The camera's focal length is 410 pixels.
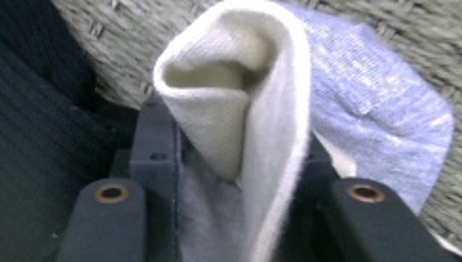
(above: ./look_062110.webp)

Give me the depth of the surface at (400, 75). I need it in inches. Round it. 4 in
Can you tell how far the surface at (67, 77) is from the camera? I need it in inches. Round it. 5 in
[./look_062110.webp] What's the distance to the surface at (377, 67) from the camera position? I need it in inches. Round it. 4 in
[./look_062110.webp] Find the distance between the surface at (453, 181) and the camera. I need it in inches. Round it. 5 in
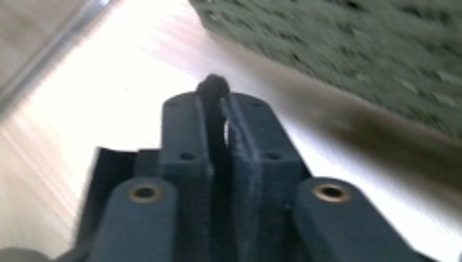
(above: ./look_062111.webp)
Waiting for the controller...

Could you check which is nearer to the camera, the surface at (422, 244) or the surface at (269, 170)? The surface at (269, 170)
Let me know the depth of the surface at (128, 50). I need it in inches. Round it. 9 in
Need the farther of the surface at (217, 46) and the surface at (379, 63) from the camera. The surface at (217, 46)
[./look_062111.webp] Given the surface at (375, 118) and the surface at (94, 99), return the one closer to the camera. The surface at (375, 118)
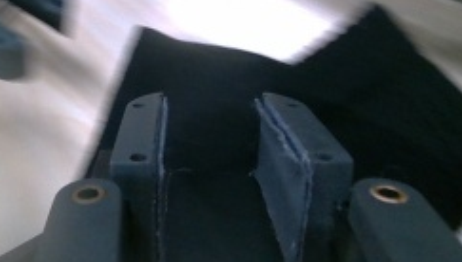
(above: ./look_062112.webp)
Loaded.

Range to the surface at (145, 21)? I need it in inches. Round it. 7 in
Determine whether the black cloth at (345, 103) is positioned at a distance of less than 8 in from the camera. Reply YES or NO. YES
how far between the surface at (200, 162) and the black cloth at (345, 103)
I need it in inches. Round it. 2 in
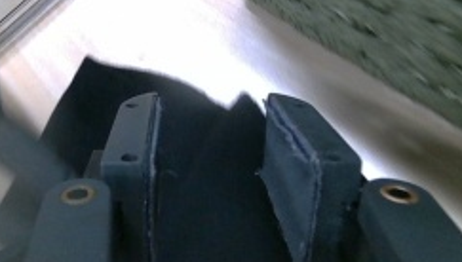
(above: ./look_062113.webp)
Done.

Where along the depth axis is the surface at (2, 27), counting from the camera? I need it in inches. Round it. 8 in
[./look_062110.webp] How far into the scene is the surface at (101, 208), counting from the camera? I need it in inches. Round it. 3 in
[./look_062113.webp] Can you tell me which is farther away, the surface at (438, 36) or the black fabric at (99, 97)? The black fabric at (99, 97)
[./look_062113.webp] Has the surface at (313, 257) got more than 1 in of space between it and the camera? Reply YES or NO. YES
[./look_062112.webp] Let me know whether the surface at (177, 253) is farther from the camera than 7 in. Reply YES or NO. NO
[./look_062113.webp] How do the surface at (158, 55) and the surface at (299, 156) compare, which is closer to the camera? The surface at (299, 156)
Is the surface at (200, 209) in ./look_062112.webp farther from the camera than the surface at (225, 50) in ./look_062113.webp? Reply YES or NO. NO
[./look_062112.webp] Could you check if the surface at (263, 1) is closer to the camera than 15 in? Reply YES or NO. YES
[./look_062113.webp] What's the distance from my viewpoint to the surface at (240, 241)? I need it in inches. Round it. 5 in
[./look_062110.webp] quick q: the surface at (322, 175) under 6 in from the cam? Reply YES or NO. YES
